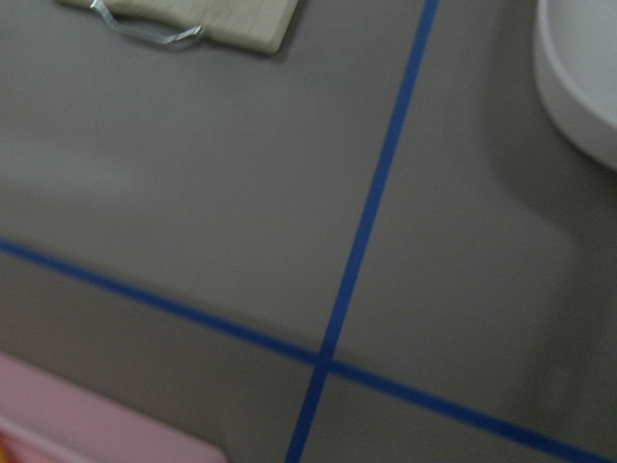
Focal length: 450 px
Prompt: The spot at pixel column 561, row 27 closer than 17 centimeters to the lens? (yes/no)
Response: No

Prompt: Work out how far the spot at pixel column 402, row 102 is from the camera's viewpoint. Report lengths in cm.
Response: I'd estimate 33.4 centimeters.

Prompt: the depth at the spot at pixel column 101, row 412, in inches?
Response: It's about 13.1 inches away.

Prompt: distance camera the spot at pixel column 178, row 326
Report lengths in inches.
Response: I'd say 13.4 inches.

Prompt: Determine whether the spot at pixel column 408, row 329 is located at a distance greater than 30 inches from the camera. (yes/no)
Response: No

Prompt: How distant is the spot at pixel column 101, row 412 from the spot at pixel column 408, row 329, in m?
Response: Somewhere around 0.234 meters.

